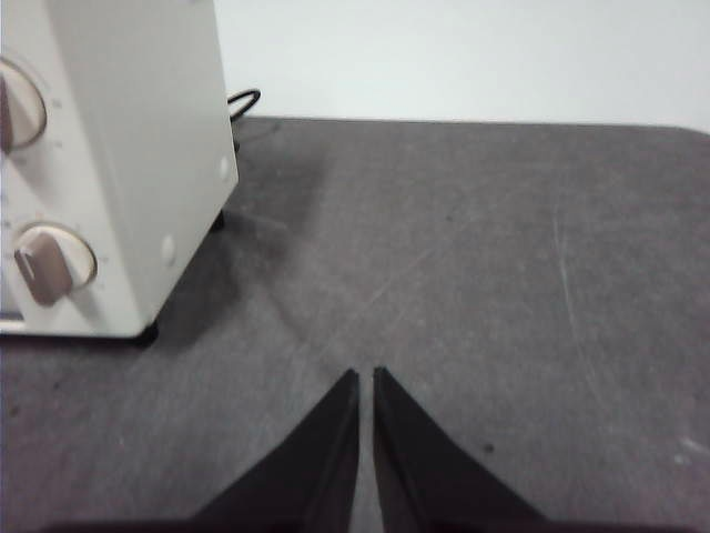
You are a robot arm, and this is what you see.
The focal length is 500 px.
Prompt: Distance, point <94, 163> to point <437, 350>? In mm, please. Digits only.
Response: 206

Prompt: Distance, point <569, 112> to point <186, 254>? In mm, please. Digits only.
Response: 560

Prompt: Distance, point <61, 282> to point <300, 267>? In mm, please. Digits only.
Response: 169

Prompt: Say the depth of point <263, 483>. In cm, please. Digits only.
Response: 7.4

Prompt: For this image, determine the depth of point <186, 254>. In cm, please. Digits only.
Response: 32.0

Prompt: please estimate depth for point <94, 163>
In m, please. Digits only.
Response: 0.216

